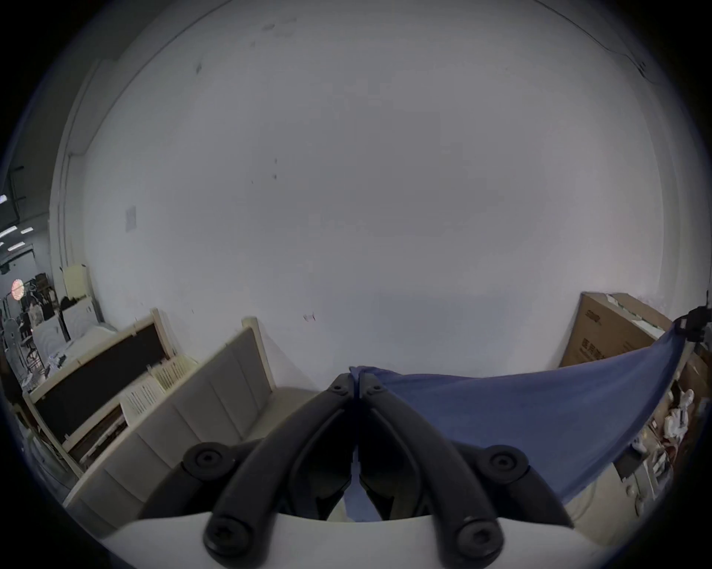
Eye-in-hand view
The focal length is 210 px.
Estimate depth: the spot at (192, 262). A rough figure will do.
Roughly 0.82m.
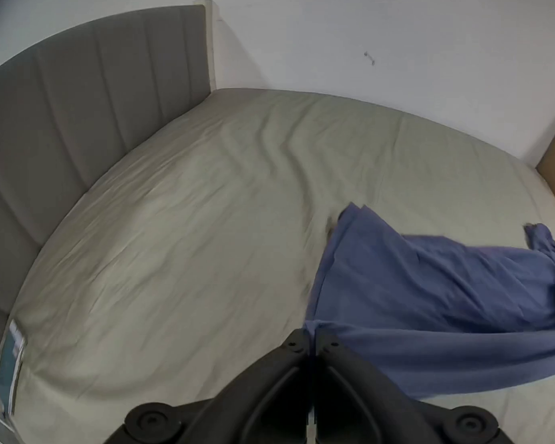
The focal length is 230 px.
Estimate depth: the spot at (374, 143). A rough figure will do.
Roughly 0.48m.
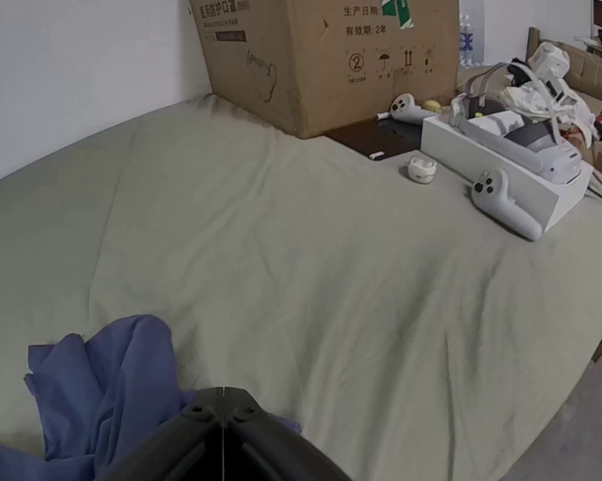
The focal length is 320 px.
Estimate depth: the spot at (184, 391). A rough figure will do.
Roughly 0.24m.
